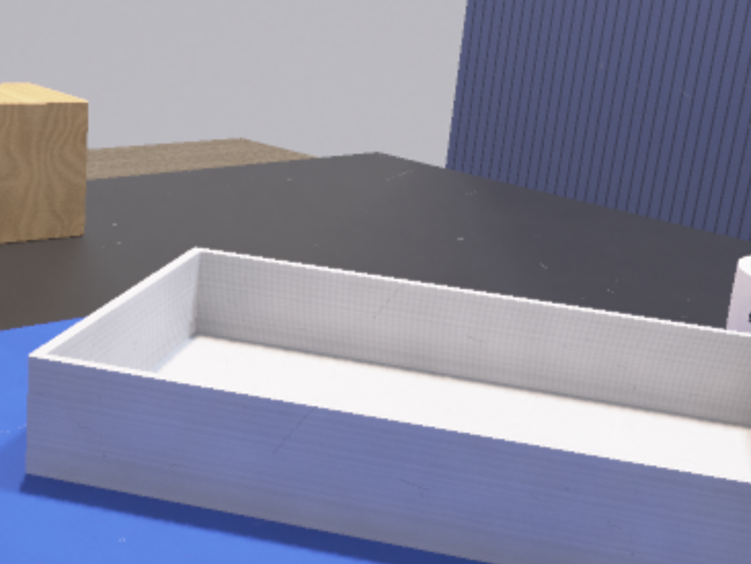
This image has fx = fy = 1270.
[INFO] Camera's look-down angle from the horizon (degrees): 15 deg
